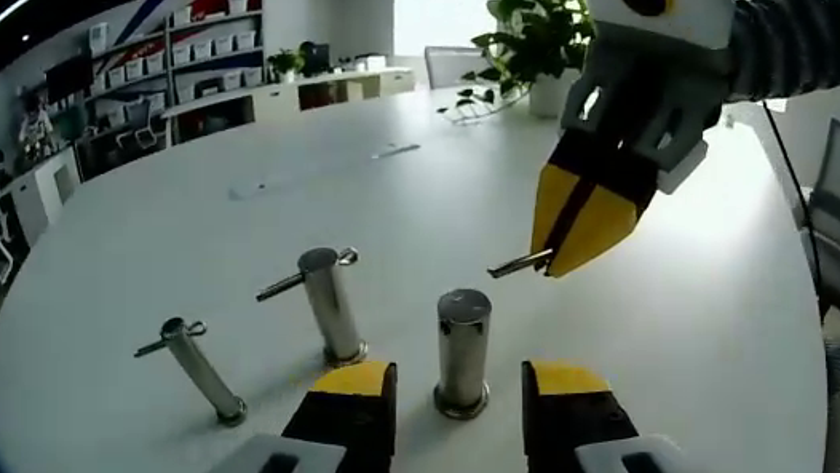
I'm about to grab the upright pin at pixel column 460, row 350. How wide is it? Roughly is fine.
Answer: I'd estimate 2 cm.
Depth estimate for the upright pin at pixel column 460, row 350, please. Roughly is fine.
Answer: Somewhere near 12 cm.
